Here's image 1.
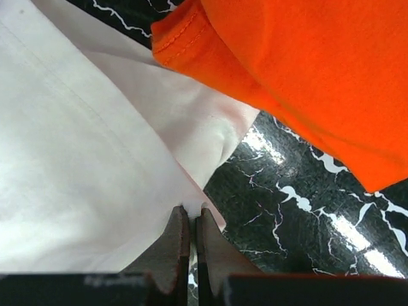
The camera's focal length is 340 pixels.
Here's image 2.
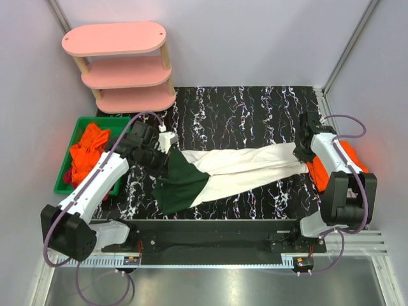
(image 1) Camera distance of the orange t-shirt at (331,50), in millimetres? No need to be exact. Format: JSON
{"value_mm": 156}
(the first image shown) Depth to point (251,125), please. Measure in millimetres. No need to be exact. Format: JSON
{"value_mm": 202}
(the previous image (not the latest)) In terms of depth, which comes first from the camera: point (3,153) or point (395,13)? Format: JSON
{"value": "point (395,13)"}
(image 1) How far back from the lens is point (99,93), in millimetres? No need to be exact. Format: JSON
{"value_mm": 180}
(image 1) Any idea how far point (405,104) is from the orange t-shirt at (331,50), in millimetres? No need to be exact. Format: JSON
{"value_mm": 48}
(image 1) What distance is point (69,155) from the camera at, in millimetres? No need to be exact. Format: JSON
{"value_mm": 187}
